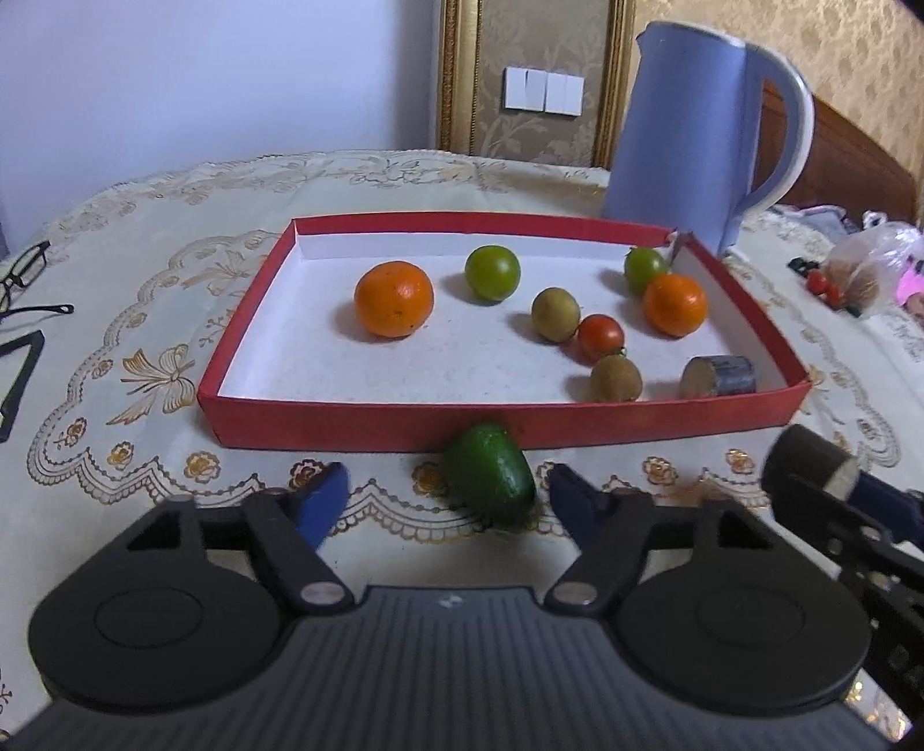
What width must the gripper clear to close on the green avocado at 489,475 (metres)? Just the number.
0.030
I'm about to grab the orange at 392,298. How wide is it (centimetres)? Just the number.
4.3
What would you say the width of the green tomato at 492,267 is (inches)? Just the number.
1.3
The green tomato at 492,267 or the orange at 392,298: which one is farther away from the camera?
green tomato
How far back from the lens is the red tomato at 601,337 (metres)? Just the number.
0.221
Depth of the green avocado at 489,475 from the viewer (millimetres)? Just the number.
151
